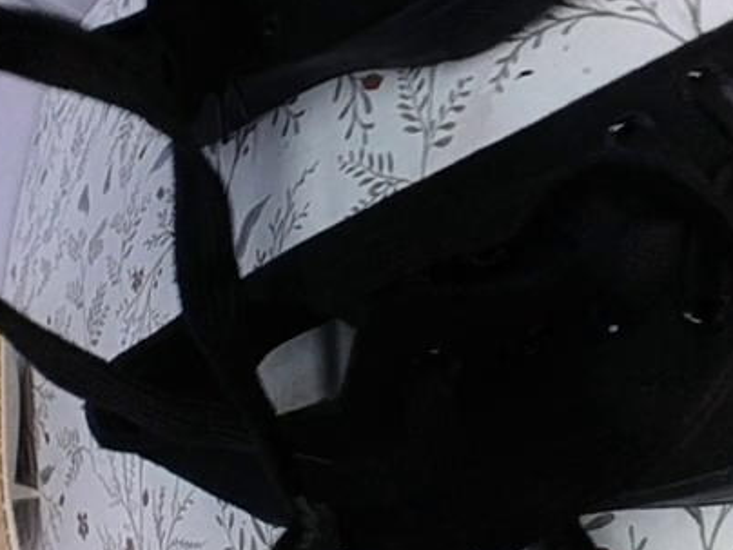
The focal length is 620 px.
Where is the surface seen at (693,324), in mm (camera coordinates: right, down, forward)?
(52, 9, 90)

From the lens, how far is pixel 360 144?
0.216 meters

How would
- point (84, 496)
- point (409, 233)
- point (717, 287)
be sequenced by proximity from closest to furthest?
point (717, 287), point (409, 233), point (84, 496)

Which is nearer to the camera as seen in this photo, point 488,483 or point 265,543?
point 488,483

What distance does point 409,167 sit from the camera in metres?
0.196

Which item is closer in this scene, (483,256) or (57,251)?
(483,256)

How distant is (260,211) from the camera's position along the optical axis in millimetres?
248

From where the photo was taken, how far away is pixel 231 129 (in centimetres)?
26.6

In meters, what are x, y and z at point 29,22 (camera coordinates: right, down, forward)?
(-0.047, -0.033, 0.071)

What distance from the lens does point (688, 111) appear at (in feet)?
0.299

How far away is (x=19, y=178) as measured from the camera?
0.572 meters

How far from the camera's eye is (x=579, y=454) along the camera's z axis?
0.325ft

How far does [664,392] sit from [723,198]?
33 mm

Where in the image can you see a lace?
[211, 314]

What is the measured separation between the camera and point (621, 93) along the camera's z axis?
0.103 m

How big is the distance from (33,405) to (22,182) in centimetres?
27.5

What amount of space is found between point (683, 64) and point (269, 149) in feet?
0.616

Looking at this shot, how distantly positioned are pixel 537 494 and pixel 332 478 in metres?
0.039
